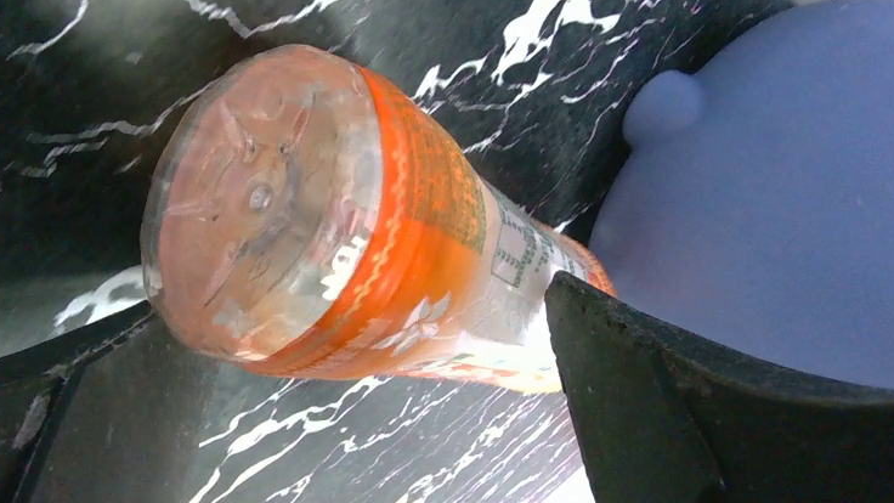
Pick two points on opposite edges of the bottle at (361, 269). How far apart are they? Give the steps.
True span ≈ 5.9 cm
Opposite edges: (299, 378), (443, 128)
Span in the image = sqrt((443 - 299)^2 + (378 - 128)^2) = 289 px
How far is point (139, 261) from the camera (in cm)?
13.5
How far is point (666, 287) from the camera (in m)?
0.21
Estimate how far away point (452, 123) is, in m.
0.17
